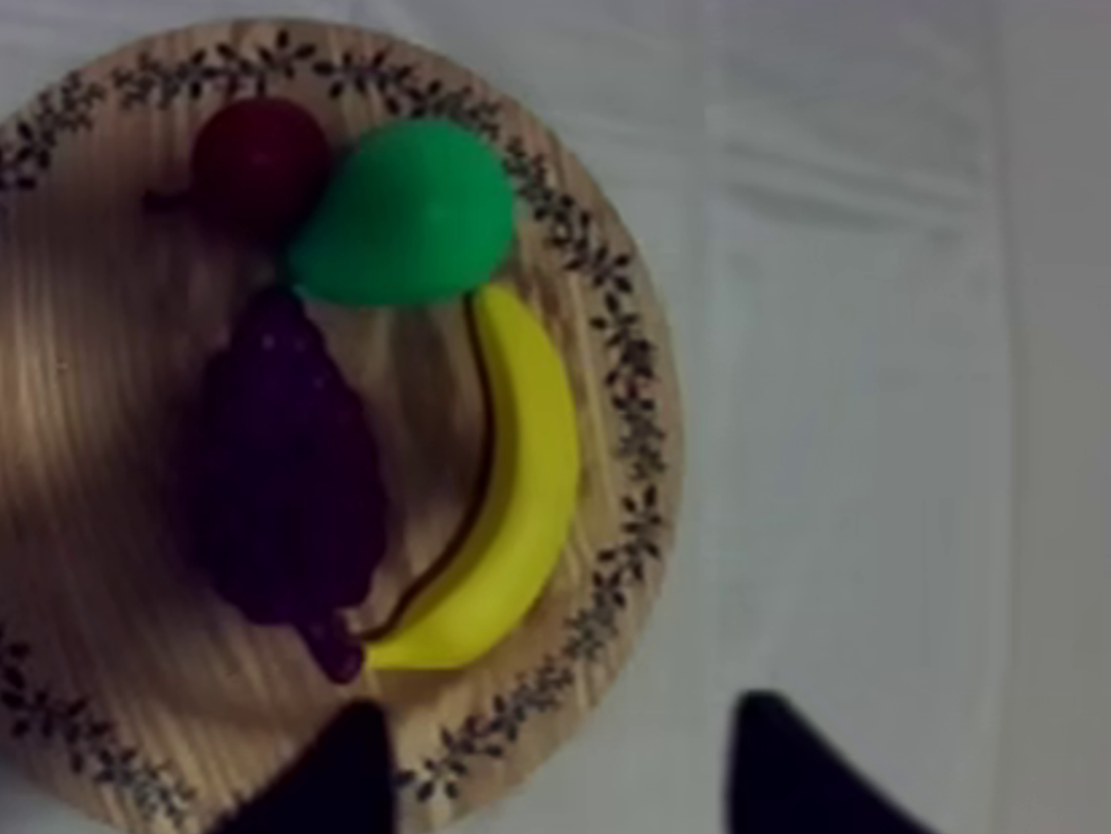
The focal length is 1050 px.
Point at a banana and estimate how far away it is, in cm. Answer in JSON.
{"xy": [472, 603], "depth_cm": 34.8}
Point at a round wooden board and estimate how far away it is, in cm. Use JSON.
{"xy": [71, 291], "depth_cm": 30.3}
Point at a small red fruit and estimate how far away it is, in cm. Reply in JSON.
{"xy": [259, 149], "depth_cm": 30.0}
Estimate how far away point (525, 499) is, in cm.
35.5
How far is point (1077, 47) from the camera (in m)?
0.50
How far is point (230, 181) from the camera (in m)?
0.30
